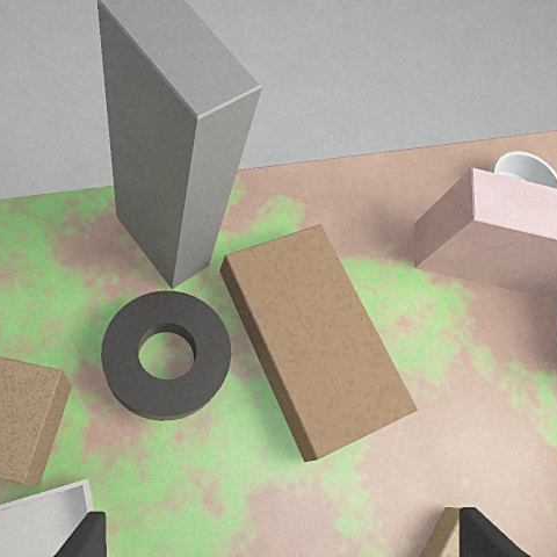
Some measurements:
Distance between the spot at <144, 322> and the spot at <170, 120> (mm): 132 millimetres
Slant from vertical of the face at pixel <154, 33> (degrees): 90 degrees
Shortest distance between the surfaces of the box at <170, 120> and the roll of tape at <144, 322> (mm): 8 millimetres
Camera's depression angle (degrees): 64 degrees
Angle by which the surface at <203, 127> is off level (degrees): 90 degrees
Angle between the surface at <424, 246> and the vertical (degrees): 0 degrees
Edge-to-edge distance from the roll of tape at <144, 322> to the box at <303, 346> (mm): 16 millimetres
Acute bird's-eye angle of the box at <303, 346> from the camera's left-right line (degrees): 65 degrees
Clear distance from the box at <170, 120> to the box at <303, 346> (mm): 7 millimetres
